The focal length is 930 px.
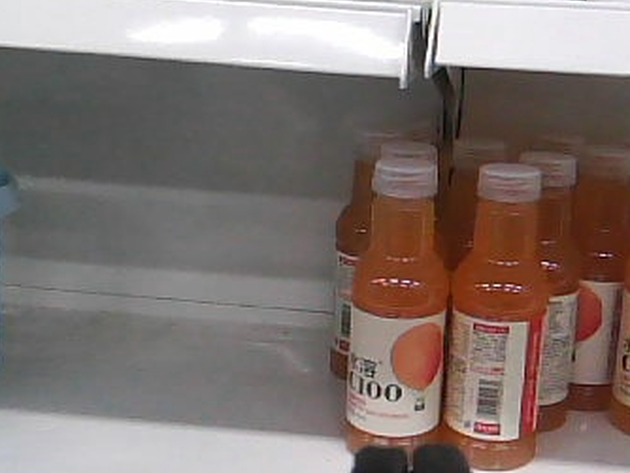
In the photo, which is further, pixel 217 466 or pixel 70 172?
pixel 70 172

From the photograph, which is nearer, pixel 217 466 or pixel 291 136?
pixel 217 466

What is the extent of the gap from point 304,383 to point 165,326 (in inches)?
6.62

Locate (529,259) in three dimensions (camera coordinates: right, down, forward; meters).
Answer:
(0.134, 0.014, 0.576)

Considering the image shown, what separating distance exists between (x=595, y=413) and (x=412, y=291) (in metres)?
0.206

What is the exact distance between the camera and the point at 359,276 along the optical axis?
1.957ft

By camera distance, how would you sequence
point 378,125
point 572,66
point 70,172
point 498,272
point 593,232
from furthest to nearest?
point 70,172
point 378,125
point 593,232
point 498,272
point 572,66

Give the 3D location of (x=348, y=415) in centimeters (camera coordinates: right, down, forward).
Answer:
(2.2, 12.1, 62.3)

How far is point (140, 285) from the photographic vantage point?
0.872m

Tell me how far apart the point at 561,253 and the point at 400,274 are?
0.392 feet

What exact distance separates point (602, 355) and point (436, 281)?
0.171 m

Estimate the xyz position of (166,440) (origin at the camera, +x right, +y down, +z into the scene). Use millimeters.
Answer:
(-100, 138, 640)

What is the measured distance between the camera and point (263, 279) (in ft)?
2.780

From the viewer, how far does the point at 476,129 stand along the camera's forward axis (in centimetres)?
78.3

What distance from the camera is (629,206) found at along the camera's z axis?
665mm

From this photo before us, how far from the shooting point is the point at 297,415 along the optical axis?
67.6cm

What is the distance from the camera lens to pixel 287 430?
2.144 ft

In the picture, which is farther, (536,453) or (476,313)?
(536,453)

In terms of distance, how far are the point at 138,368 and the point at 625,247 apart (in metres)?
0.387

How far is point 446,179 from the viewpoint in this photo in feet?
2.462

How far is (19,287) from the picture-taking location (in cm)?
89.2

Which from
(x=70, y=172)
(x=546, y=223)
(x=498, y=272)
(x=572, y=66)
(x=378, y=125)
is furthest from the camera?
(x=70, y=172)

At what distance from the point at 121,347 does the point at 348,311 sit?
0.665ft
